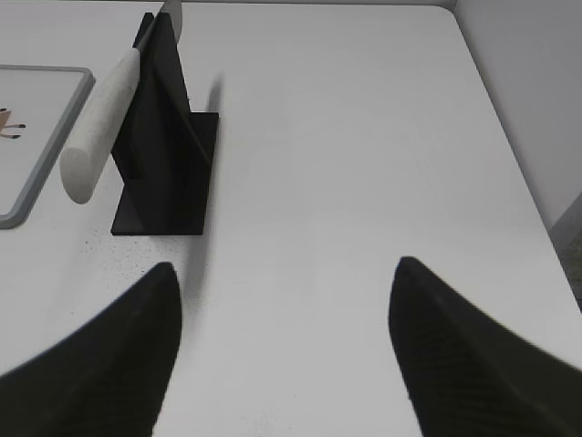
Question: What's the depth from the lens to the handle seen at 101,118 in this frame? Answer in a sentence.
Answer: The depth is 26.3 centimetres.

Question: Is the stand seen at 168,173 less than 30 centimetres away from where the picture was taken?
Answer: Nope.

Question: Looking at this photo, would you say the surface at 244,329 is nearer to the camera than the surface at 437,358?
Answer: Nope.

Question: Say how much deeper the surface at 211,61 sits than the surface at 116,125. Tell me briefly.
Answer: Roughly 26.4 centimetres farther from the camera.

